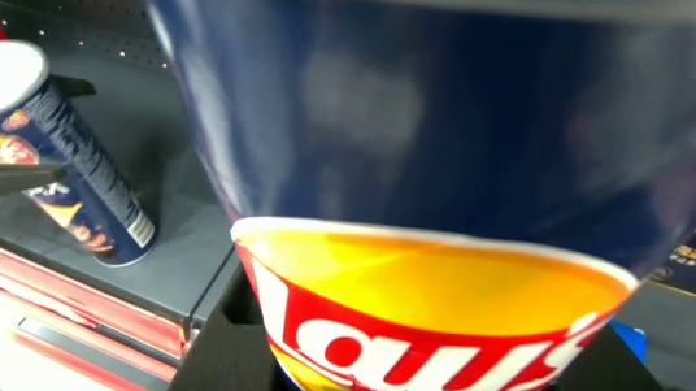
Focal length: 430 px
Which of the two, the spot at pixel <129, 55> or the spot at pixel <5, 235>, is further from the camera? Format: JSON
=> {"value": "spot at pixel <129, 55>"}
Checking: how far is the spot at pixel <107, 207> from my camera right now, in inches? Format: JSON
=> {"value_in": 14.3}
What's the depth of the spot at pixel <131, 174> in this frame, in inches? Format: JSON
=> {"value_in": 19.2}
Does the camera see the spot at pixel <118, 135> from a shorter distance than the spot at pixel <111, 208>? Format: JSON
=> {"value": false}
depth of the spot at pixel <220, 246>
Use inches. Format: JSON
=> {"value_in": 16.5}
